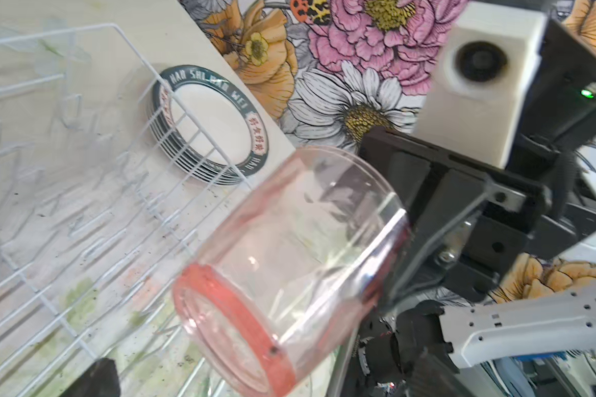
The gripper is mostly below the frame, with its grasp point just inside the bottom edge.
Sideways, where's the pink tumbler compared to the fingertips (centimetres)?
=> 0.9 to the right
How far does the hand need to go straight ahead to be even with the pink tumbler (centimetres)?
=> 4.4
